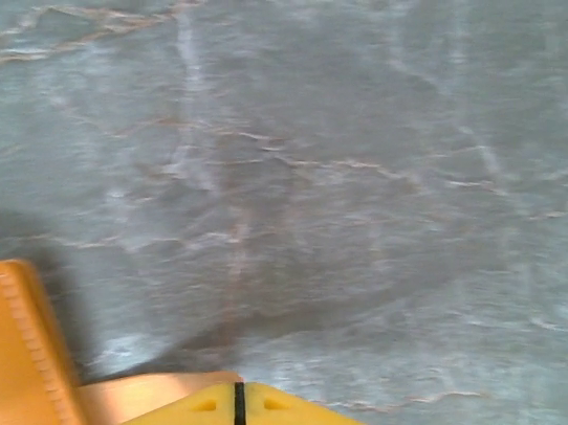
L/R of the thin orange strap at <148, 398> w.r.t. gripper = left
forward gripper travel left to the thin orange strap at <148, 398> (centimeters) = 2
